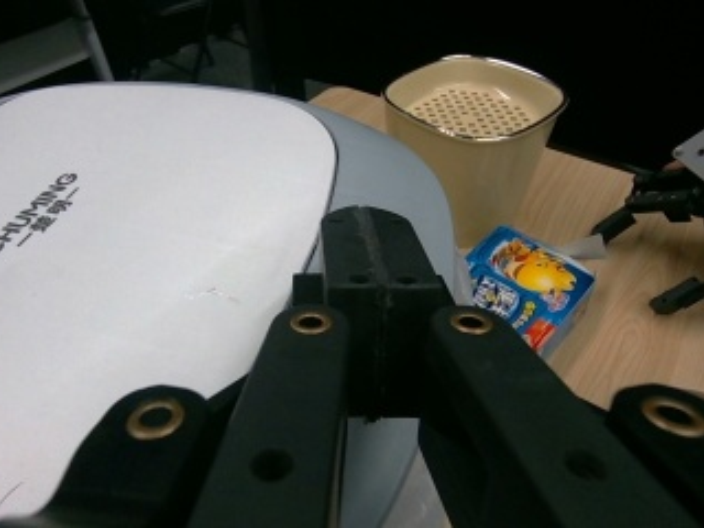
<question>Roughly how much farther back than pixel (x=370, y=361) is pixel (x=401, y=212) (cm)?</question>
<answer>4.4 cm.</answer>
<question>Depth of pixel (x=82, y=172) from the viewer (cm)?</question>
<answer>14.9 cm.</answer>
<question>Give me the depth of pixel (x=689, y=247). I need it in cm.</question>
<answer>48.3 cm.</answer>
